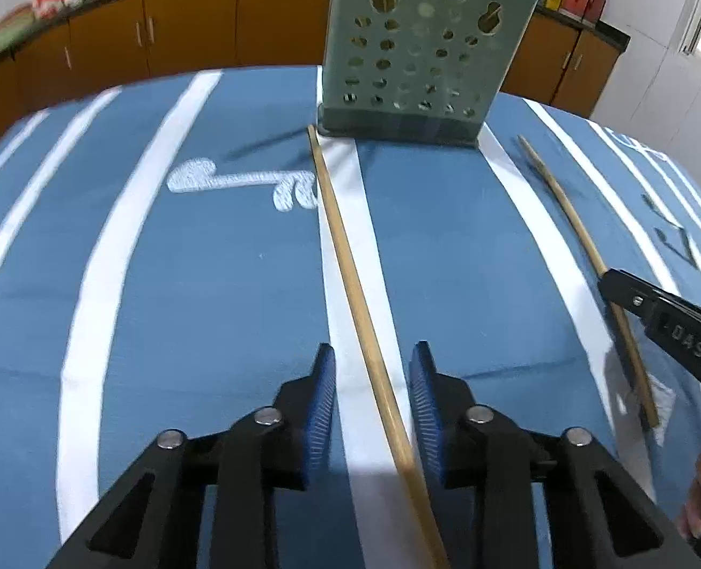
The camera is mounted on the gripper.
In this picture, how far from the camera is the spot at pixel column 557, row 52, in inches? I'd say 42.4 inches.
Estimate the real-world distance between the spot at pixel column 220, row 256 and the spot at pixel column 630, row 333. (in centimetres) I get 23.5 centimetres.
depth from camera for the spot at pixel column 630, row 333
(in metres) Looks like 0.145 metres.
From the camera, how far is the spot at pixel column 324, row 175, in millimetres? I'd say 189 millimetres.
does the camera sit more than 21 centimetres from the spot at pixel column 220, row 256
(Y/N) N
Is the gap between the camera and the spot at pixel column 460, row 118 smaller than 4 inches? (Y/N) N
